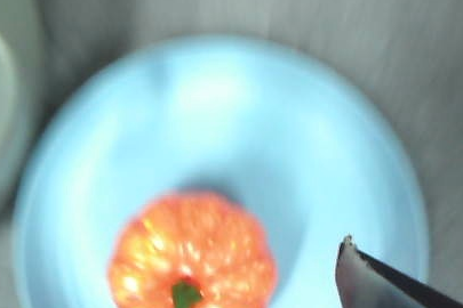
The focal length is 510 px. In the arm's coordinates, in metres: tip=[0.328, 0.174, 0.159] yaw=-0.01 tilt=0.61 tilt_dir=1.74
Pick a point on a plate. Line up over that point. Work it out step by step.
Plate: at (246, 113)
Where the gripper would land: (186, 264)
Offset right in the picture ~ 0.030 m
Offset up in the picture ~ 0.083 m
Picture right, in the arm's axes = (cos(yaw), sin(yaw)) = (cos(-0.01), sin(-0.01)) = (1.000, -0.010)
Picture up, in the arm's axes = (-sin(yaw), cos(yaw)) = (0.010, 1.000)
Move = offset right * picture right + offset up * picture up = 0.030 * (1.000, -0.010) + 0.083 * (0.010, 1.000) = (0.031, 0.083) m
Goal = tip + move = (0.328, 0.174) + (0.031, 0.083) = (0.359, 0.257) m
Distance to move = sqrt(0.031**2 + 0.083**2) = 0.089 m
Lined up to begin with (within 0.02 m)? 0.089 >= 0.02, so no
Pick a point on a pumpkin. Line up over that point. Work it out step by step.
Pumpkin: at (190, 273)
Where the gripper would land: (186, 264)
Offset right in the picture ~ 0.002 m
Offset up in the picture ~ -0.003 m
Picture right, in the arm's axes = (cos(yaw), sin(yaw)) = (cos(-0.01), sin(-0.01)) = (1.000, -0.010)
Picture up, in the arm's axes = (-sin(yaw), cos(yaw)) = (0.010, 1.000)
Move = offset right * picture right + offset up * picture up = 0.002 * (1.000, -0.010) + (-0.003) * (0.010, 1.000) = (0.002, -0.003) m
Goal = tip + move = (0.328, 0.174) + (0.002, -0.003) = (0.330, 0.171) m
Distance to move = sqrt(0.002**2 + (-0.003)**2) = 0.004 m
Lined up to begin with (within 0.02 m)? 0.004 < 0.02, so yes
